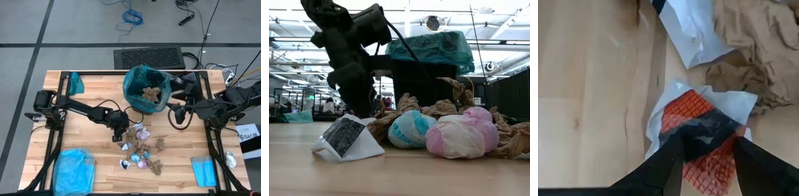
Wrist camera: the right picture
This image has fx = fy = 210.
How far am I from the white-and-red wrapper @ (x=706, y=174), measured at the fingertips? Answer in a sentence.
The Euclidean distance from the gripper fingertips to the white-and-red wrapper @ (x=706, y=174) is 1.5 centimeters.
